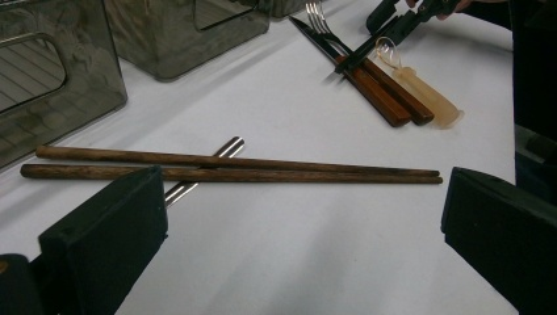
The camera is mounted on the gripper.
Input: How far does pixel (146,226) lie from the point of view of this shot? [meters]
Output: about 0.073 meters
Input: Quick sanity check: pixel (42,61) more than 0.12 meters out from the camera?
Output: yes
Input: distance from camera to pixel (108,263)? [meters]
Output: about 0.060 meters
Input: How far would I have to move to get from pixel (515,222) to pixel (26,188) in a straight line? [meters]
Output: about 0.203 meters
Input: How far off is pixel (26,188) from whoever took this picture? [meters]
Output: about 0.147 meters
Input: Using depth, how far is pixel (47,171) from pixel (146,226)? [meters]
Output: about 0.117 meters
